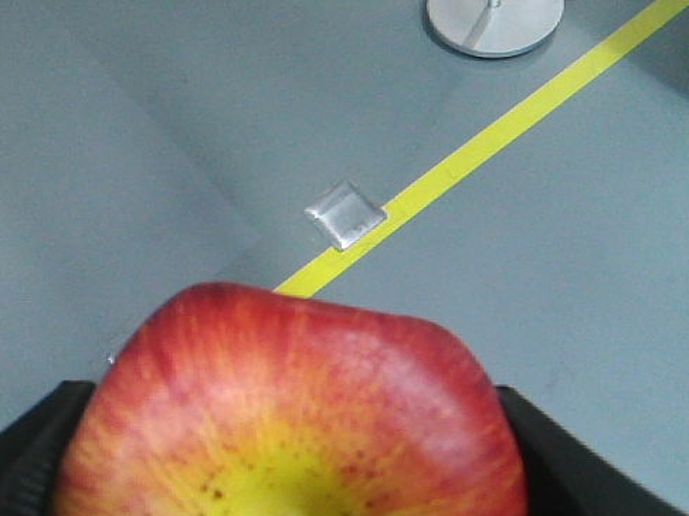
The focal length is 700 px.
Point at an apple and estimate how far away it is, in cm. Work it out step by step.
Pixel: (281, 458)
Opposite edges: (65, 452), (518, 452)
Apparent span = 518 - 65 = 453 px
Physical span ≈ 6.2 cm
Depth = focal length * physical span / apparent span = 700 * 6.2 / 453 = 9.6 cm
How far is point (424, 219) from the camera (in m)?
1.294
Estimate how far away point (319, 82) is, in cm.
148.3
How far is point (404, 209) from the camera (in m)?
1.310
